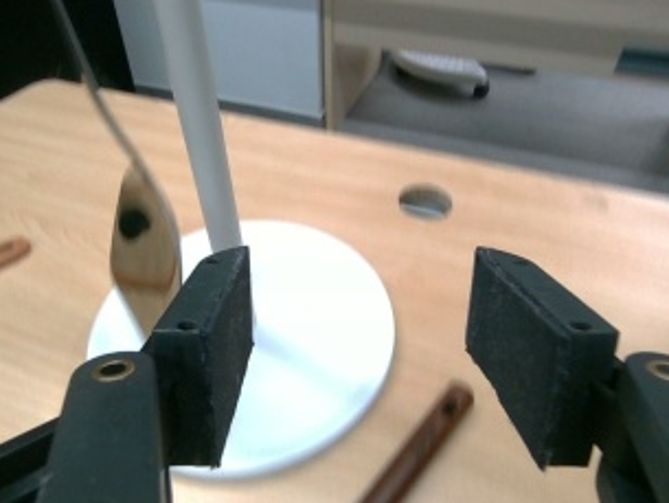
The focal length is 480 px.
<question>Distance from the point at (194, 18) to the point at (564, 135) in centimeters?</question>
<answer>168.9 centimeters</answer>
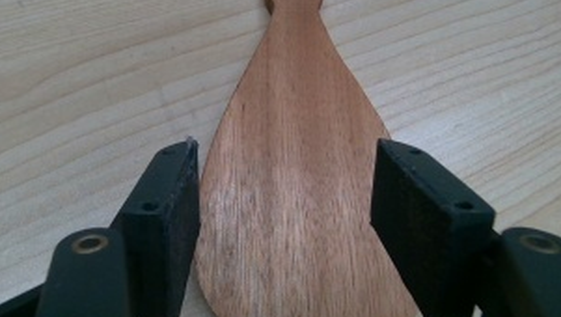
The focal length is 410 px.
<question>Distance from the point at (215, 222) to the point at (161, 191) in centimeters?</question>
<answer>5.3 centimeters</answer>
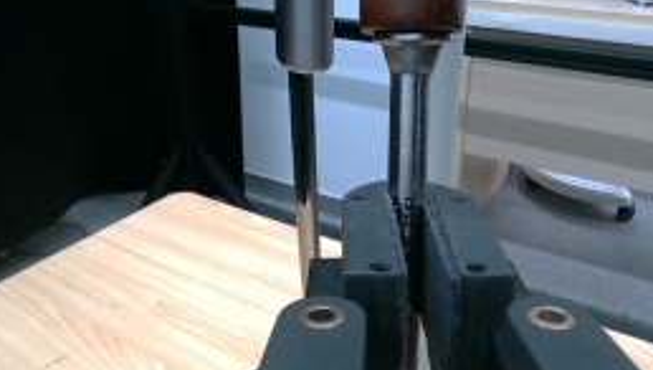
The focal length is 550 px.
<question>Distance from the point at (1, 97) to the point at (115, 350) in centimeters?</question>
<answer>119.4 centimeters</answer>
